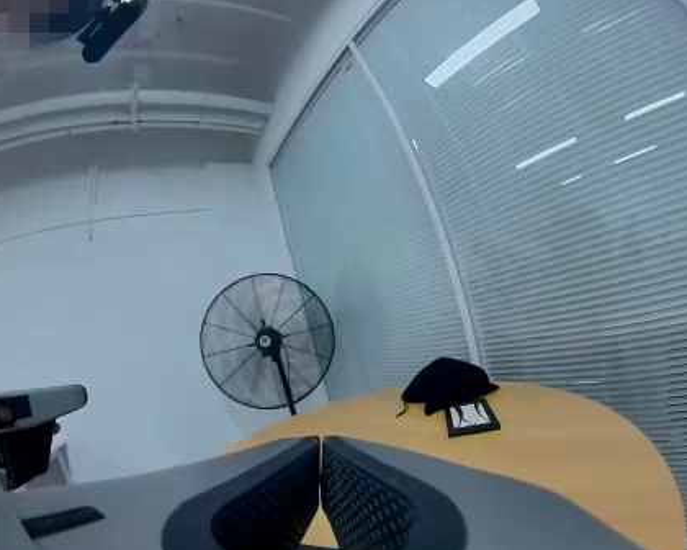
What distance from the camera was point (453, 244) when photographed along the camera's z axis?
2.760 ft

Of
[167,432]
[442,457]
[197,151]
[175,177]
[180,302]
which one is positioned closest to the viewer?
[442,457]

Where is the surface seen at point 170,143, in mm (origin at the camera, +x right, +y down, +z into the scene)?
(-1424, -1164, 1743)

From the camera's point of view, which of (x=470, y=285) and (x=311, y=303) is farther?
(x=311, y=303)

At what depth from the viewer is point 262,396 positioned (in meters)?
1.216

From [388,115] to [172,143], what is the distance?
6.068 feet

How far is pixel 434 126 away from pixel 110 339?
1927mm

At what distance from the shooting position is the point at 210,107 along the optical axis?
1.519 m

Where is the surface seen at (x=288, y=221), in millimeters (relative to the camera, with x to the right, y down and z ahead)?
(-382, -380, 1723)

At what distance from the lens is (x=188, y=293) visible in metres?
1.437

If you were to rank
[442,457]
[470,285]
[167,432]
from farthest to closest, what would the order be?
[167,432]
[470,285]
[442,457]

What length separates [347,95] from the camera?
115.0 cm

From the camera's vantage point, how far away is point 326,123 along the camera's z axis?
1.303m

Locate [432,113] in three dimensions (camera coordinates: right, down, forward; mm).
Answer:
(328, -600, 833)

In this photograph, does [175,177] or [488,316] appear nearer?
[488,316]

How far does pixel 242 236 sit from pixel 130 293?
877 millimetres

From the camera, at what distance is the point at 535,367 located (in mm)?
630

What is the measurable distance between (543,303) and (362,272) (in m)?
0.780

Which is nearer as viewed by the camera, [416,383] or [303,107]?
[416,383]

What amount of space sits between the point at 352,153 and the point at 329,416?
115.8 centimetres

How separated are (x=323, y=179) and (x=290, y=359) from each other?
3.404ft

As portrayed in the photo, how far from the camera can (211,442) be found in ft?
3.871

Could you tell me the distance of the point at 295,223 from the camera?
1.652 meters
